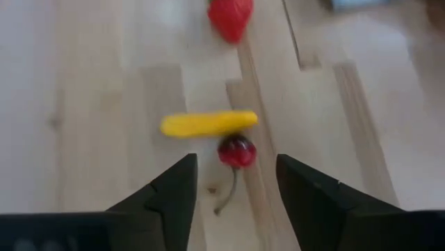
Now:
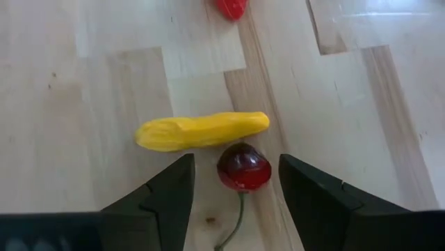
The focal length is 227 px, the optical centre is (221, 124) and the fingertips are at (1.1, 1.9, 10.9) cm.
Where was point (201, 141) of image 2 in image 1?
[207, 131]
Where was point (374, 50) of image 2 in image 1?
[343, 66]
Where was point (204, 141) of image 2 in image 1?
[209, 132]
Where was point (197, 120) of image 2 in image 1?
[204, 116]
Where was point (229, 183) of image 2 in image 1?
[226, 161]
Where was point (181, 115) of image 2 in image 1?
[193, 113]
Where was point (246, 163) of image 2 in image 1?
[239, 147]
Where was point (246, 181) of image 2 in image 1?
[238, 160]
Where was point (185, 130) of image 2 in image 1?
[195, 123]
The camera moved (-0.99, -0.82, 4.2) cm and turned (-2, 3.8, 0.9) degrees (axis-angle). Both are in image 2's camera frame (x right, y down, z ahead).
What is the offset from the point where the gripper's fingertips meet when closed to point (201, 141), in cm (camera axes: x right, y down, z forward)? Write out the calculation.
In image 1: (207, 131)
Lens distortion: small
With the camera's turn undone = (207, 131) rotated by (2, -3.8, -0.9) degrees = (192, 123)
Disparity in y = 123 - 141 = -18 px
Pixels from centre = 123 - 124 = -1 px
Depth = (focal length * move down - pixels from centre * move ahead) / disparity = (227 * (-0.82) - (-1) * 4.2) / (-18) = (-186.14 - (-4.2)) / (-18) = -181.94 / (-18) = 10.1 cm
Right of the camera = (x - centre x) * depth / focal length = (201 - 221) * 10.1 / 227 = -0.9 cm
Down from the camera = (y - centre y) * depth / focal length = (141 - 124) * 10.1 / 227 = 0.8 cm
Offset = (right, down, depth) - fingertips = (-0.9, 0.8, 10.1) - (1.1, 1.9, 10.9) = (-2.0, -1.1, -0.8) cm
Between the fingers? maybe
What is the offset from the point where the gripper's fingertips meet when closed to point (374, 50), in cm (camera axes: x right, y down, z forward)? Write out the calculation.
In image 1: (343, 66)
Lens distortion: small
With the camera's turn undone = (343, 66) rotated by (2, -3.8, -0.9) degrees = (324, 58)
Disparity in x = 324 - 374 = -50 px
Pixels from centre = 324 - 221 = 103 px
Depth = (focal length * move right - pixels from centre * move ahead) / disparity = (227 * (-0.99) - 103 * 4.2) / (-50) = (-224.73 - 432.6) / (-50) = -657.33 / (-50) = 13.1 cm
Right of the camera = (x - centre x) * depth / focal length = (374 - 221) * 13.1 / 227 = 8.8 cm
Down from the camera = (y - centre y) * depth / focal length = (50 - 124) * 13.1 / 227 = -4.3 cm
Offset = (right, down, depth) - fingertips = (8.8, -4.3, 13.1) - (1.1, 1.9, 10.9) = (7.7, -6.2, 2.2) cm
Between the fingers? no
